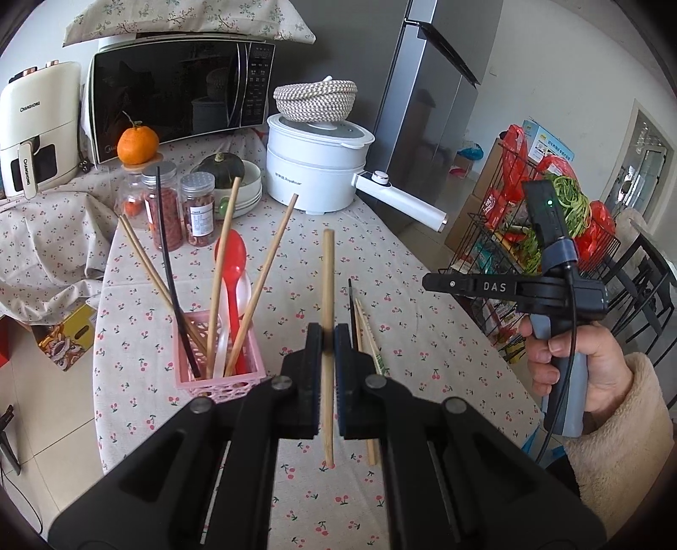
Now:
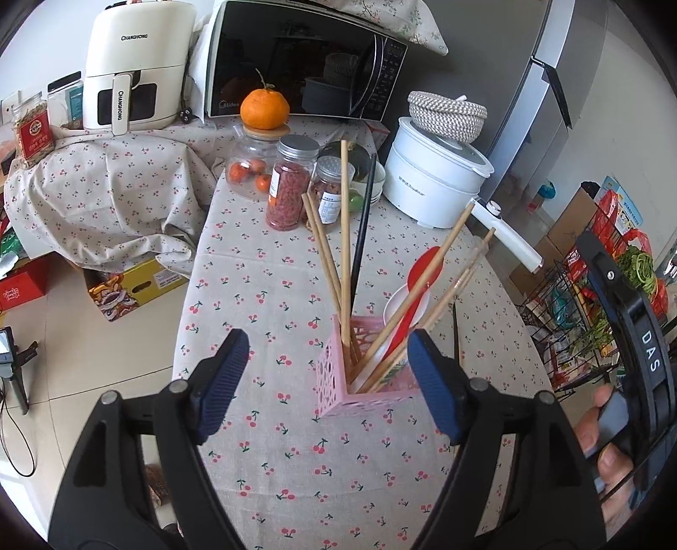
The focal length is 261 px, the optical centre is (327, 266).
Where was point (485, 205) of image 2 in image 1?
[371, 177]
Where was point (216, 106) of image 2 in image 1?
[102, 152]
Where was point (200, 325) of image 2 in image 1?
[106, 348]
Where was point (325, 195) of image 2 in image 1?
[193, 209]
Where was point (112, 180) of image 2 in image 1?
[34, 239]
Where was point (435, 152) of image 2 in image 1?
[300, 139]
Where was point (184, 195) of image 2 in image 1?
[94, 239]
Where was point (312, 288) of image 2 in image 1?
[193, 297]
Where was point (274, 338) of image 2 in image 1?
[162, 349]
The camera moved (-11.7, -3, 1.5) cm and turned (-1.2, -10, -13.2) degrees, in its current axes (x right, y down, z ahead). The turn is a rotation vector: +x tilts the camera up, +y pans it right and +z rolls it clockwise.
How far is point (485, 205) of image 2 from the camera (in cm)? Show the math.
Match in image 1: (371, 177)
Lens distortion: too large to triangulate
Depth ~ 47.0 cm
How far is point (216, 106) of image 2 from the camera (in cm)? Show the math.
Match in image 1: (102, 152)
Lens distortion: too large to triangulate
Depth ~ 38.9 cm
